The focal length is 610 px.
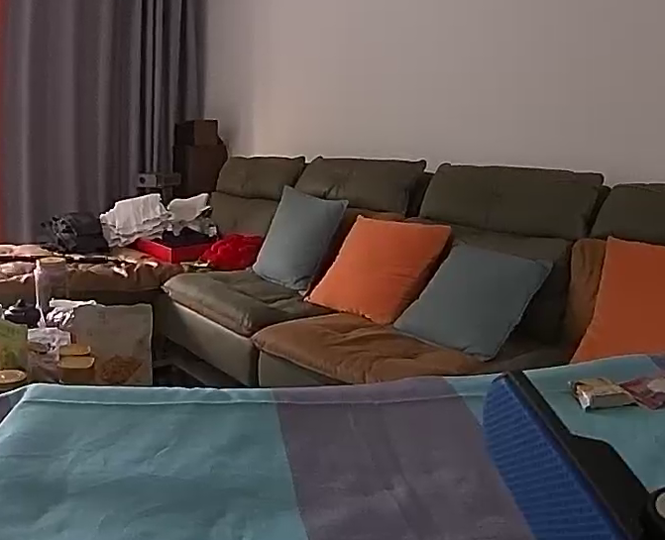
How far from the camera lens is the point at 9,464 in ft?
1.184

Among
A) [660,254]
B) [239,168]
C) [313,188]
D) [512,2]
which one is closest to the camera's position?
[660,254]

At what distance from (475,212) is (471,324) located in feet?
1.678

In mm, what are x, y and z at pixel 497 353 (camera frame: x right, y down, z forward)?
(470, 239, 1677)

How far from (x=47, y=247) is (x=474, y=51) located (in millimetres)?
2332

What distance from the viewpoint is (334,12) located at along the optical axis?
2.966 metres

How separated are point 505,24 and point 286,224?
123.9 centimetres

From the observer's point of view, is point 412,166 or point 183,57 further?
point 183,57

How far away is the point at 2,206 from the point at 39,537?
3626 millimetres

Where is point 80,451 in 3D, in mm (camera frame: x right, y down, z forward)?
(-175, 134, 395)

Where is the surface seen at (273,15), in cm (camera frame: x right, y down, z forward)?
(-32.4, -150.6, 337.2)

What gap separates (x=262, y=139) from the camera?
11.641 ft

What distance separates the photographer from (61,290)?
73.59 inches

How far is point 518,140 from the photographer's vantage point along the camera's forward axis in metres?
2.222

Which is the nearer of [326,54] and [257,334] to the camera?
[257,334]

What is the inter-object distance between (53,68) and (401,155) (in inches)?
91.33

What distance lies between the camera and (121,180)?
382.6 centimetres

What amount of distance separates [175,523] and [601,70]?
2.080m

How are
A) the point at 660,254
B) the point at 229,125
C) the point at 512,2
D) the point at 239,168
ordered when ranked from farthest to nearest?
the point at 229,125 → the point at 239,168 → the point at 512,2 → the point at 660,254

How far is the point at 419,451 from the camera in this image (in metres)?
0.449

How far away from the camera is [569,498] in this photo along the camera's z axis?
8.3cm

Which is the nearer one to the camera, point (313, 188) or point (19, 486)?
point (19, 486)

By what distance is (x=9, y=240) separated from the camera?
3394 mm
